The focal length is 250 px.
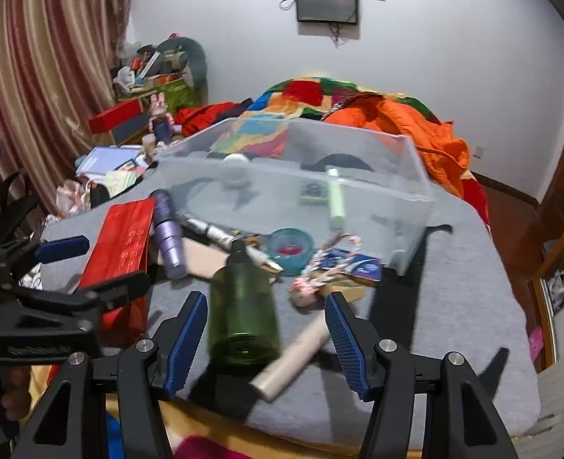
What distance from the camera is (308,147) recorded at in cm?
32.1

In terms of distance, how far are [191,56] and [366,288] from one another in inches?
79.36

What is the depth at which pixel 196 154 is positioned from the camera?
0.933ft

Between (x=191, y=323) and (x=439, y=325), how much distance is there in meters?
0.179

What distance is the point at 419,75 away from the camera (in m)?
1.245

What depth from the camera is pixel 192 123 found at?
3.774 feet

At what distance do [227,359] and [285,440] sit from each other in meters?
0.085

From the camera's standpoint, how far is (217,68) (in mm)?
1608

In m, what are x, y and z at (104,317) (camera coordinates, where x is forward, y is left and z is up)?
(0.122, 0.115, -0.057)

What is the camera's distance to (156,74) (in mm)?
1429

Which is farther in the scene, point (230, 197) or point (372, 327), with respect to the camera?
point (230, 197)

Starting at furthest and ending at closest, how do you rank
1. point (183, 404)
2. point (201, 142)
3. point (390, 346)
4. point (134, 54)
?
point (134, 54), point (201, 142), point (183, 404), point (390, 346)

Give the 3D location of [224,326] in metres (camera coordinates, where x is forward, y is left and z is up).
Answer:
(0.114, 0.028, -0.048)

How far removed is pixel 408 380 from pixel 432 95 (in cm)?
189.9

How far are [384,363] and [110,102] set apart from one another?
7.208 feet

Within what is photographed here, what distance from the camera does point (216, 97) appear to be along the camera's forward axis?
179.8cm

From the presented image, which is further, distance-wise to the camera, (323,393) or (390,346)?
(323,393)

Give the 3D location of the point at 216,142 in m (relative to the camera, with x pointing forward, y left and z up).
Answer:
(0.317, 0.089, 0.121)

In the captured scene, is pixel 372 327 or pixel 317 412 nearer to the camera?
pixel 372 327

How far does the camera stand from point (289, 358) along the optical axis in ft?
0.410

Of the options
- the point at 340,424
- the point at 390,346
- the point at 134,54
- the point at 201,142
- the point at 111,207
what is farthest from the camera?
the point at 134,54

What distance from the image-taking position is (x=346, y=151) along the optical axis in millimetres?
305

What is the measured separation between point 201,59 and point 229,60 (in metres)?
0.221
